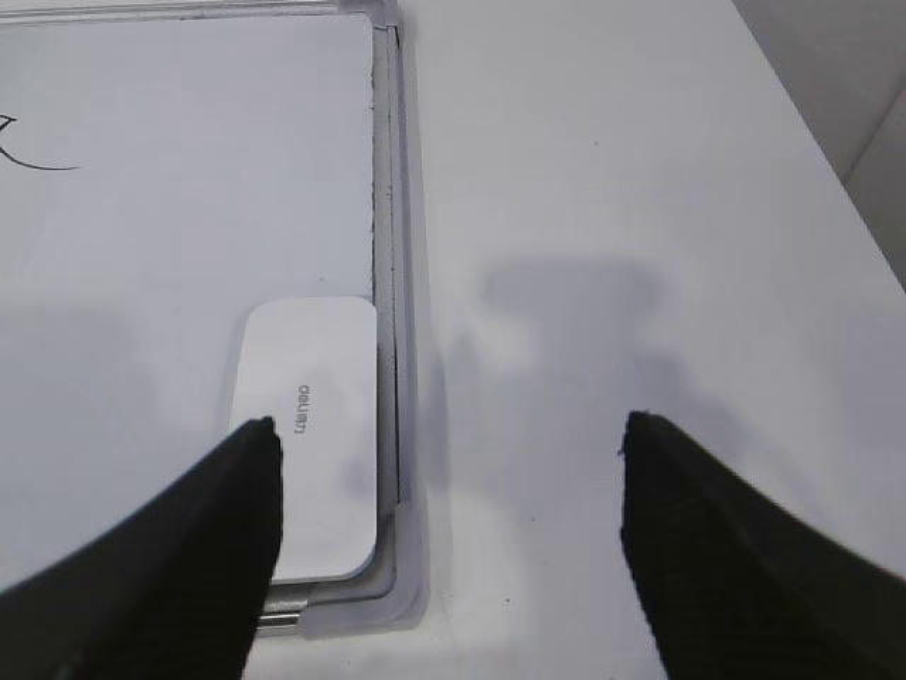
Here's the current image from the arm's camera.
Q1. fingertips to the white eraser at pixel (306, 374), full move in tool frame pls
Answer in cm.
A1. Shift 5.9 cm to the left, 7.5 cm down and 16.4 cm forward.

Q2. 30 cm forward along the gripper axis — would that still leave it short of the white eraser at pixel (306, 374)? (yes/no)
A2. No.

